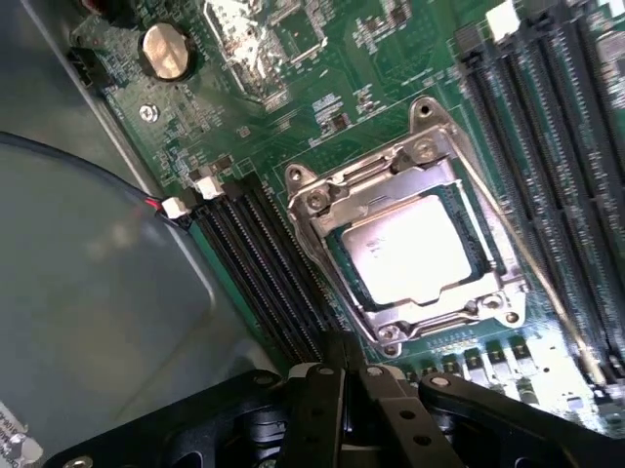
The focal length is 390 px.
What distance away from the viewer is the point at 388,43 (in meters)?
0.136

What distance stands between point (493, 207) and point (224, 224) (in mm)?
115

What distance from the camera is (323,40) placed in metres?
0.141

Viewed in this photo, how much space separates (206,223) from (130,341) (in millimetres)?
61

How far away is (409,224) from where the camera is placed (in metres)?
0.152

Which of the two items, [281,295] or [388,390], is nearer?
[388,390]

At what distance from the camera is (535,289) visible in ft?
0.517

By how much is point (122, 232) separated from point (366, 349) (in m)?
0.125

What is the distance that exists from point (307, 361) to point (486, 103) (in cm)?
14.4

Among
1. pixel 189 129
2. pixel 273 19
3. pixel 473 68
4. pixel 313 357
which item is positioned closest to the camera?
pixel 473 68

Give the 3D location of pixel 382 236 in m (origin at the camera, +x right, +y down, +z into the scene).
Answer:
(0.029, -0.001, 0.157)

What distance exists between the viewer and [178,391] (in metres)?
0.152

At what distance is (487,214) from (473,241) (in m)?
0.012

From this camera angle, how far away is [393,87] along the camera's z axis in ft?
0.463

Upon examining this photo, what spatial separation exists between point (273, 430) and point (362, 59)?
0.126m

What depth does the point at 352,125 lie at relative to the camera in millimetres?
150

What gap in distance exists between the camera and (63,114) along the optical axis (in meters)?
0.153

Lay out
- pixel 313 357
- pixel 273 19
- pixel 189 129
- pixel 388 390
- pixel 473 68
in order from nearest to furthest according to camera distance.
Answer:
pixel 388 390
pixel 473 68
pixel 273 19
pixel 189 129
pixel 313 357

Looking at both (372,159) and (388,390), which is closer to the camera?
(388,390)

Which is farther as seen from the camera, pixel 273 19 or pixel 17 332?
pixel 273 19

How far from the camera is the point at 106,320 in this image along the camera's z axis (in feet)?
0.449

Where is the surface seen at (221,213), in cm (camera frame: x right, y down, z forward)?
(-4.1, -1.1, 17.3)

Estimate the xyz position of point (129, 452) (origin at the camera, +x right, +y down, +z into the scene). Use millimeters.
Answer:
(-35, 42, 74)
